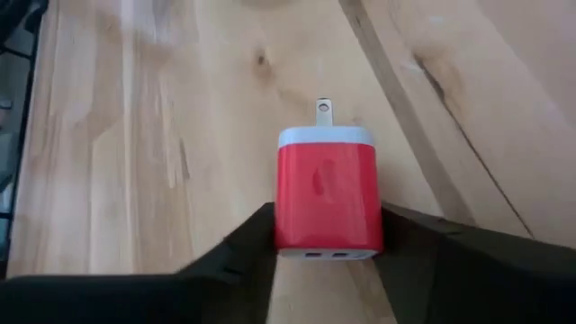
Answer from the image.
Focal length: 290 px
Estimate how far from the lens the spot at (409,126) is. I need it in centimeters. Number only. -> 11.2
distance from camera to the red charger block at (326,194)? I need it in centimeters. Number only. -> 8.4
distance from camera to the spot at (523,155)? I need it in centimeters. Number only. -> 9.2
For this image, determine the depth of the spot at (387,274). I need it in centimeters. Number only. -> 8.8
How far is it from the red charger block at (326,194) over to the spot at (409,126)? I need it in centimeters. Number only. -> 5.1
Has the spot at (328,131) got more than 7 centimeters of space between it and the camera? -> Yes
